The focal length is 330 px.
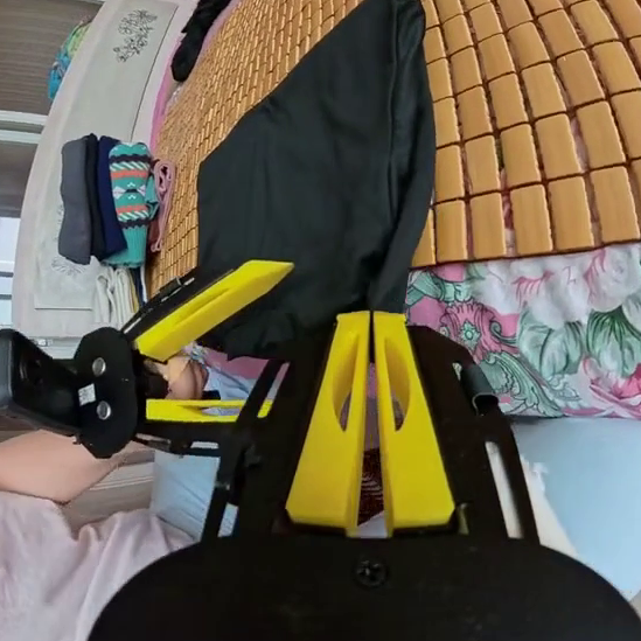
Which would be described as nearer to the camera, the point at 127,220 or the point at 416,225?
the point at 416,225

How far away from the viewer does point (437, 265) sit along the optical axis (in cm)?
21.4

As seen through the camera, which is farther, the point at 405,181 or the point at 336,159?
the point at 336,159

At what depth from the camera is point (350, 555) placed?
0.047m

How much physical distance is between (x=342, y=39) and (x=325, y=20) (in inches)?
5.97

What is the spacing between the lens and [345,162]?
10.89 inches

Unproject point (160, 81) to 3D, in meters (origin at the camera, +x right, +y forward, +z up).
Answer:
(-0.892, 1.359, 1.227)

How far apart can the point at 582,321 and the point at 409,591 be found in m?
0.173

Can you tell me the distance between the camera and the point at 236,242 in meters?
0.451

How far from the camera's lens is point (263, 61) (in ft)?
1.571

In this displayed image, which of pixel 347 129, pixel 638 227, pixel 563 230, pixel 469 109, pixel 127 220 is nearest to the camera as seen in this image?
pixel 638 227

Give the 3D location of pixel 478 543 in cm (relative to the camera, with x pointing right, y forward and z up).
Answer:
(2.5, 4.4, -3.9)

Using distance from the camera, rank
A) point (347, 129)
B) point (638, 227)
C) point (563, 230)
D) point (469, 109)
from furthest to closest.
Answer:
1. point (347, 129)
2. point (469, 109)
3. point (563, 230)
4. point (638, 227)

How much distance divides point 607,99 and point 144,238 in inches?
39.33

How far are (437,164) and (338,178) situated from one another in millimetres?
103

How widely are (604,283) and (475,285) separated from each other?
80 millimetres

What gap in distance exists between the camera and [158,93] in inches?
53.90

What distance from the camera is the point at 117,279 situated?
0.977 meters

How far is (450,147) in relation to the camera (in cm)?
20.0

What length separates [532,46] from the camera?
141mm

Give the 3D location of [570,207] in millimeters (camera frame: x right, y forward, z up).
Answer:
(137, 140, 64)

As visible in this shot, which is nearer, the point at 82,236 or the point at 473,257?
the point at 473,257

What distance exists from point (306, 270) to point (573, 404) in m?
0.257
